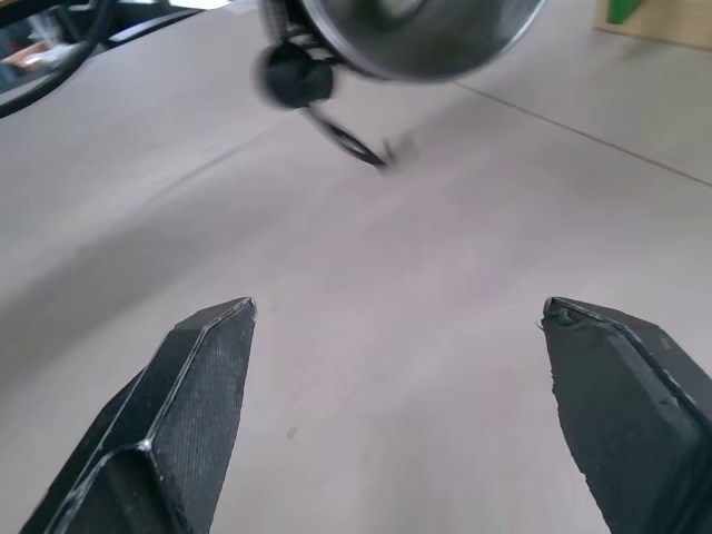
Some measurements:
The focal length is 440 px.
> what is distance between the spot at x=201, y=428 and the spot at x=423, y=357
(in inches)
My estimate is 3.8 in.
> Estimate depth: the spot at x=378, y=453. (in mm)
Looks like 134 mm.
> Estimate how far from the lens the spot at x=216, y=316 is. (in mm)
About 82 mm from the camera.
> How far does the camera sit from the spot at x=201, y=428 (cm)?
6.9 cm.
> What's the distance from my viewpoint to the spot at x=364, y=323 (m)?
About 0.168 m.
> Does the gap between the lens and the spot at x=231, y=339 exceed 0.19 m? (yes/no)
No.
